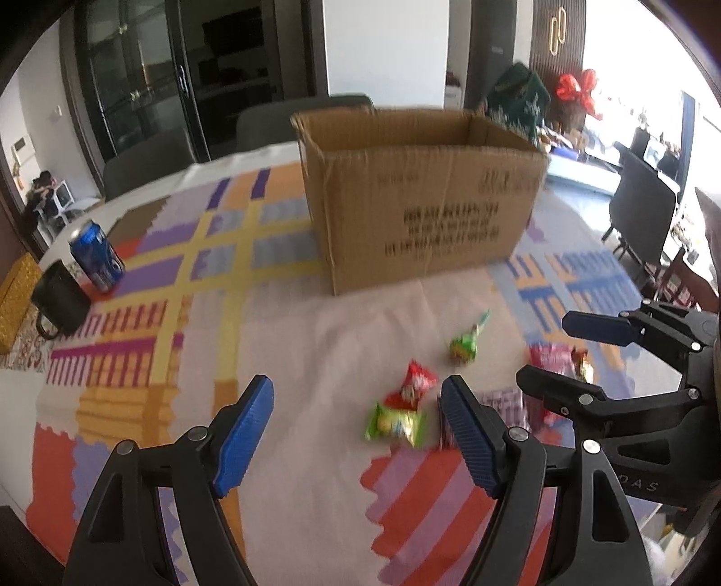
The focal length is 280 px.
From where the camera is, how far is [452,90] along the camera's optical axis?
2458 mm

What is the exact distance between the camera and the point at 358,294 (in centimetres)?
28.2

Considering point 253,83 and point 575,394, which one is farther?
point 253,83

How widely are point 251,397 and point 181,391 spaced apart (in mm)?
189

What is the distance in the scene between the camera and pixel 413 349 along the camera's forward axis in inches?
9.57

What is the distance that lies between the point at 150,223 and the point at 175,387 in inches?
15.05

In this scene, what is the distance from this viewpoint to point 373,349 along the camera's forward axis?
0.244 metres

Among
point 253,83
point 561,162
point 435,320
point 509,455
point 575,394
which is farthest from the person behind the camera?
point 253,83

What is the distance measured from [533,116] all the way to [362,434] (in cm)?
51.3

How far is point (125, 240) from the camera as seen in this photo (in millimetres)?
388

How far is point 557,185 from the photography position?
1.996m

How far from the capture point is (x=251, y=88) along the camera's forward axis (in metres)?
2.203

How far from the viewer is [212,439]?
6.8 cm

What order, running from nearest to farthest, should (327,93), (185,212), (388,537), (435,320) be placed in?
(388,537)
(435,320)
(185,212)
(327,93)

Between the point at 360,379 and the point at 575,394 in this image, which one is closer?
the point at 575,394

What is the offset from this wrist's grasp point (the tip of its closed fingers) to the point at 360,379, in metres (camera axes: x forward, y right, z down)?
(0.096, 0.003, 0.026)

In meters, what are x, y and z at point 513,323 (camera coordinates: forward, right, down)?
(0.255, 0.163, 0.017)

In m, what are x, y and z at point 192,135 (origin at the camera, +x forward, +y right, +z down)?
(1.120, -0.914, -0.951)

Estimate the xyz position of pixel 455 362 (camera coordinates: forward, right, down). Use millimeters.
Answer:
(233, 87, 49)

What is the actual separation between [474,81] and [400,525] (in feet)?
12.446

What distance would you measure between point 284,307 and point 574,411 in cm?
25.7

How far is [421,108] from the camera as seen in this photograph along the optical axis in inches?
10.36

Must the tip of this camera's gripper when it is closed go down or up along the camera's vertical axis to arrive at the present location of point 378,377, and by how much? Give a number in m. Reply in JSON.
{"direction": "down", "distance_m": 0.025}

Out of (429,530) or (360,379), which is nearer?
(429,530)

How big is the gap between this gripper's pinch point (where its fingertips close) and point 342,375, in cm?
10.2

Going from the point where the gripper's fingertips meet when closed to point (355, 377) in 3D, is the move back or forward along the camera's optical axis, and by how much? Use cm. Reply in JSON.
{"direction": "forward", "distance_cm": 9.7}

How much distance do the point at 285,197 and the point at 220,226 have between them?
11.5 cm
